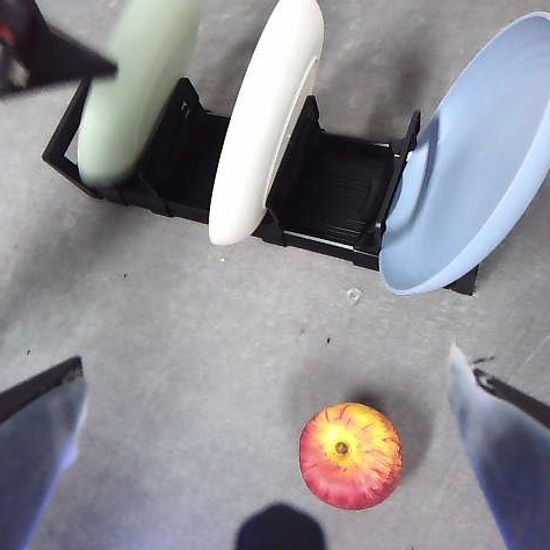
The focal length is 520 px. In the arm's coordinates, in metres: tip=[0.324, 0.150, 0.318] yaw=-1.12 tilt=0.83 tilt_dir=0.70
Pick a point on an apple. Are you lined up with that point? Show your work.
Apple: pixel (352, 455)
Spot straight below the gripper: (362, 456)
Error right in the image ≈ -0.007 m
Error up in the image ≈ 0.001 m
Image right, in the arm's axes = (cos(yaw), sin(yaw)) = (cos(-1.12), sin(-1.12)) = (0.436, -0.900)
Image up, in the arm's axes = (-sin(yaw), cos(yaw)) = (0.900, 0.436)
Move = error right × image right + error up × image up = -0.007 × (0.436, -0.900) + 0.001 × (0.900, 0.436) = (-0.002, 0.007) m
New position = tip + move = (0.324, 0.150) + (-0.002, 0.007) = (0.322, 0.157) m
Length of the move = √((-0.002)² + 0.007²) = 0.007 m
Lined up (within 0.02 m)? 0.007 < 0.02, so yes
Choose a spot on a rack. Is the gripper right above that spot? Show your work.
Rack: pixel (321, 192)
Spot straight below the gripper: (362, 456)
Error right in the image ≈ -0.027 m
Error up in the image ≈ 0.235 m
Image right, in the arm's axes = (cos(yaw), sin(yaw)) = (cos(-1.12), sin(-1.12)) = (0.436, -0.900)
Image up, in the arm's axes = (-sin(yaw), cos(yaw)) = (0.900, 0.436)
Move = error right × image right + error up × image up = -0.027 × (0.436, -0.900) + 0.235 × (0.900, 0.436) = (0.200, 0.127) m
New position = tip + move = (0.324, 0.150) + (0.200, 0.127) = (0.524, 0.277) m
Length of the move = √(0.200² + 0.127²) = 0.237 m
Lined up (within 0.02 m)? 0.237 ≥ 0.02, so no
